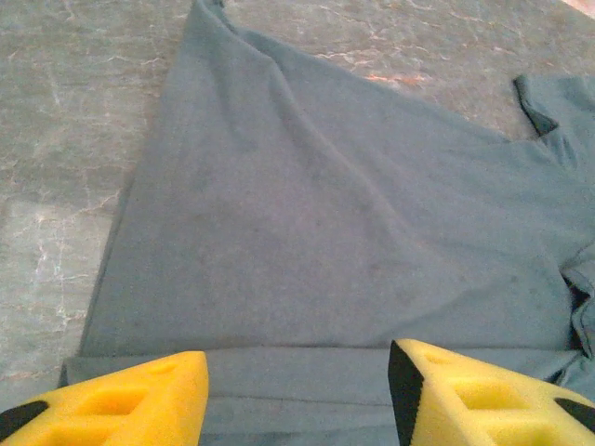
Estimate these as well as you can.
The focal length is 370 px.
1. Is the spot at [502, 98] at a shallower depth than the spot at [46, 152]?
no
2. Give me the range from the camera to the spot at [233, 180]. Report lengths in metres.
0.252
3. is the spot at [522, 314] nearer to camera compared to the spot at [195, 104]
no
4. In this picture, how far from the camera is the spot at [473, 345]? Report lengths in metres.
0.289
